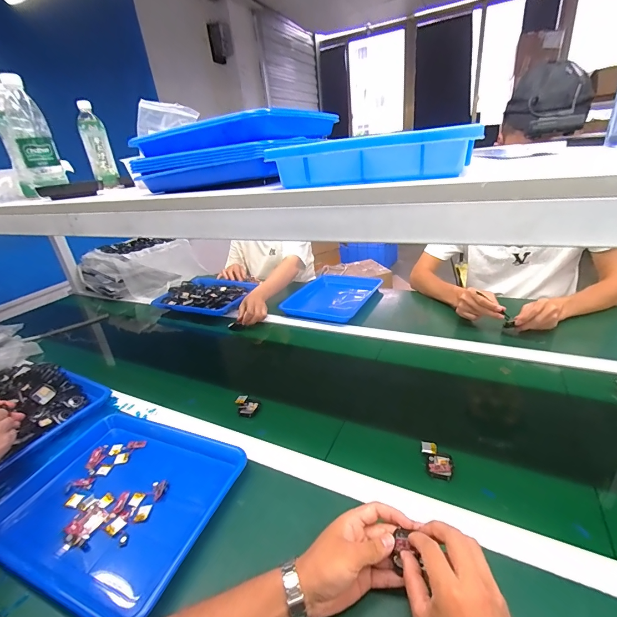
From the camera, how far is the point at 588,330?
2.792ft

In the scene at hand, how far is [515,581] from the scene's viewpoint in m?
0.36

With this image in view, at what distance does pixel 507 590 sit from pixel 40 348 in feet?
3.85

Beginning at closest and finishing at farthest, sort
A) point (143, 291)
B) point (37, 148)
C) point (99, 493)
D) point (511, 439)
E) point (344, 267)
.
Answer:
point (99, 493) → point (37, 148) → point (511, 439) → point (143, 291) → point (344, 267)

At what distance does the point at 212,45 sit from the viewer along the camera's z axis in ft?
7.34

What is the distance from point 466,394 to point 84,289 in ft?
4.95

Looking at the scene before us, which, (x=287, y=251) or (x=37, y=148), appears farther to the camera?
(x=287, y=251)

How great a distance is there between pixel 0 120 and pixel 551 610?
1117 millimetres

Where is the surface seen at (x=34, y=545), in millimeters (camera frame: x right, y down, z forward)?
(-374, 324, 455)

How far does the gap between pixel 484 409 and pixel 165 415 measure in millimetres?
991

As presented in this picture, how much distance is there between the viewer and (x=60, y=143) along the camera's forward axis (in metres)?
0.90

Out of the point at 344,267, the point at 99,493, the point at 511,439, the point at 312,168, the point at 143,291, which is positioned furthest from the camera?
the point at 344,267

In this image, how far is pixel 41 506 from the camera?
20.34 inches

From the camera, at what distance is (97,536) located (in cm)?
45.7

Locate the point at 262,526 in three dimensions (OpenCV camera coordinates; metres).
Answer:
(-0.063, 0.301, 0.460)

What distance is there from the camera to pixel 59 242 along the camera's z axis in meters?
1.32

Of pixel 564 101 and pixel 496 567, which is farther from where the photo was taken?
pixel 564 101

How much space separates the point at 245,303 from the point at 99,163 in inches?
20.94

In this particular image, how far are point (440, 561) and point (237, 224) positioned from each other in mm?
405

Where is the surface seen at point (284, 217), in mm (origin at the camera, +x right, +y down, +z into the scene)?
(-26, -102, 372)

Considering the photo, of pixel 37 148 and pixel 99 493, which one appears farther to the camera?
pixel 37 148

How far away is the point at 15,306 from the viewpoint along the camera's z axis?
1.74m

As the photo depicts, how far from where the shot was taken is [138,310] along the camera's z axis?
130.0 cm
